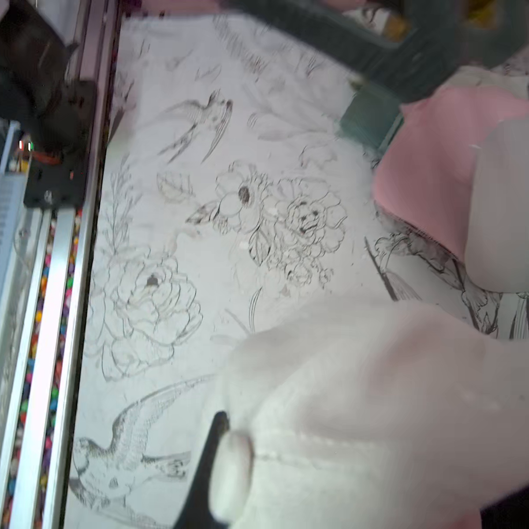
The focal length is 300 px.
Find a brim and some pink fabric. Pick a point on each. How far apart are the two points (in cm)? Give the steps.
Brim: at (517, 155), depth ≈ 30.4 cm
Pink fabric: at (423, 177), depth ≈ 34.6 cm
Offset across the image ≈ 7.1 cm
Depth offset = 34.6 - 30.4 = 4.2 cm
Straight-line distance = √(offset across the image² + depth offset²) = √(7.1² + 4.2²) = 8.2 cm
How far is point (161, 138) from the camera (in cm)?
41.7
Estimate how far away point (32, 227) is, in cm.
36.7
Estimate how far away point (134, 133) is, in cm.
42.0
